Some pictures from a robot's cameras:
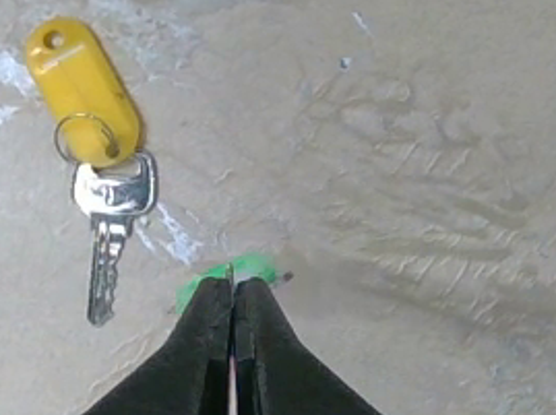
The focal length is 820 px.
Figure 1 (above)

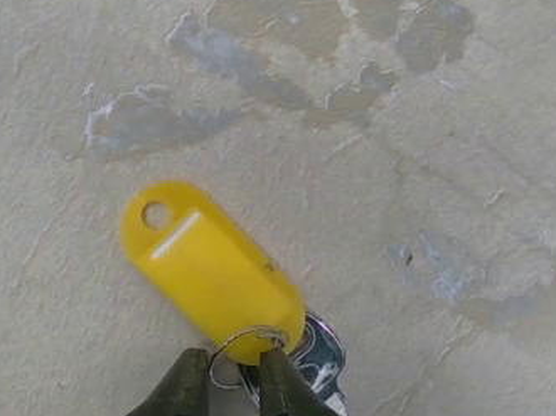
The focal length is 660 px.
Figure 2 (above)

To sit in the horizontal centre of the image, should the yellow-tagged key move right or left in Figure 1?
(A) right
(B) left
A
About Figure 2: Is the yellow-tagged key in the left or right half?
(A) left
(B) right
A
